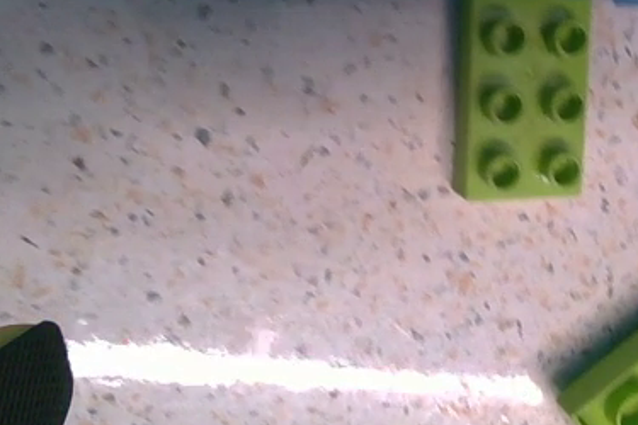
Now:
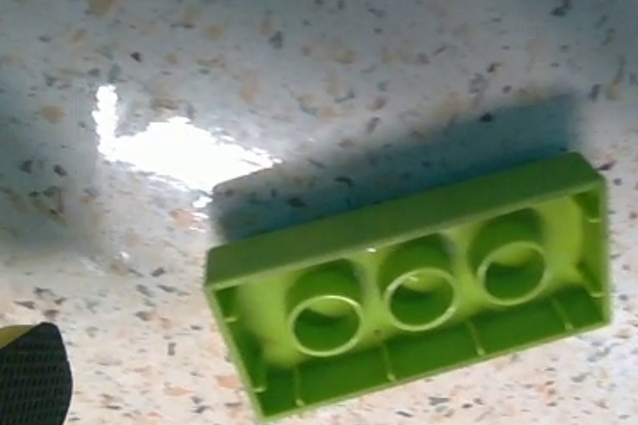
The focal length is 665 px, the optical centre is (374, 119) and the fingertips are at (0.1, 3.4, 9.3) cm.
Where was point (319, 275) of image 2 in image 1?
[621, 390]
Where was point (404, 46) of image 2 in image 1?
[611, 243]
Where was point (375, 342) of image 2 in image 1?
out of view
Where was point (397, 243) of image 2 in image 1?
out of view
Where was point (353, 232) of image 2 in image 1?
[630, 356]
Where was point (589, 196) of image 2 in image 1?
out of view
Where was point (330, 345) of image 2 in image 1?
out of view
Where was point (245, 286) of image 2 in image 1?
[584, 413]
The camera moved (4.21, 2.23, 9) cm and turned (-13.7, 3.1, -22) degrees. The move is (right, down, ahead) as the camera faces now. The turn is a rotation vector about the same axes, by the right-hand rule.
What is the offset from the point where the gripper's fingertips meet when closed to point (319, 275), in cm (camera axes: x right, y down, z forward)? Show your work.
In image 1: (621, 390)
Lens distortion: small
With the camera's turn undone = (621, 390) rotated by (13.7, -3.1, 22) degrees = (485, 277)
Shift in x = 485 - 319 = 166 px
Pixels from centre = 485 - 374 = 111 px
Depth = (focal length * move right - pixels from centre * move ahead) / shift = (665 * 4.21 - 111 * 9) / 166 = (2799.65 - 999) / 166 = 1800.65 / 166 = 10.8 cm
Right of the camera = (x - centre x) * depth / focal length = (319 - 374) * 10.8 / 665 = -0.9 cm
Down from the camera = (y - centre y) * depth / focal length = (275 - 119) * 10.8 / 665 = 2.5 cm
From the fingertips = (right, down, depth) - fingertips = (-0.9, 2.5, 10.8) - (0.1, 3.4, 9.3) = (-1.0, -0.9, 1.5) cm
If I closed now, would that point be between the fingertips? no
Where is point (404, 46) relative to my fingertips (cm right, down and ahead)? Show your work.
In image 1: (611, 243)
Lens distortion: small
With the camera's turn undone = (611, 243) rotated by (13.7, -3.1, 22) degrees = (535, 155)
Shift in x = 535 - 404 = 131 px
Pixels from centre = 535 - 374 = 161 px
Depth = (focal length * move right - pixels from centre * move ahead) / shift = (665 * 4.21 - 161 * 9) / 131 = (2799.65 - 1449) / 131 = 1350.65 / 131 = 10.3 cm
Right of the camera = (x - centre x) * depth / focal length = (404 - 374) * 10.3 / 665 = 0.5 cm
Down from the camera = (y - centre y) * depth / focal length = (46 - 119) * 10.3 / 665 = -1.1 cm
From the fingertips = (right, down, depth) - fingertips = (0.5, -1.1, 10.3) - (0.1, 3.4, 9.3) = (0.4, -4.5, 1.0) cm
If I closed now, would that point be between the fingertips? no
